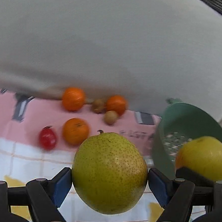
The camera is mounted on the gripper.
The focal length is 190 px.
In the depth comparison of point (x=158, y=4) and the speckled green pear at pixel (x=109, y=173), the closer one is the speckled green pear at pixel (x=109, y=173).
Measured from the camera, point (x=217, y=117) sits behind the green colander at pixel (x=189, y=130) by 3.8 in.
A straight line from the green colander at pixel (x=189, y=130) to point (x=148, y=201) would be 7.5 in long.
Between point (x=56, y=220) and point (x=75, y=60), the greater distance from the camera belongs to point (x=75, y=60).
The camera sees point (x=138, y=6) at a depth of 12.0 in.
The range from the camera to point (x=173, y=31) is 13.3 in.
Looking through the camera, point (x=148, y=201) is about 10.6 in away.
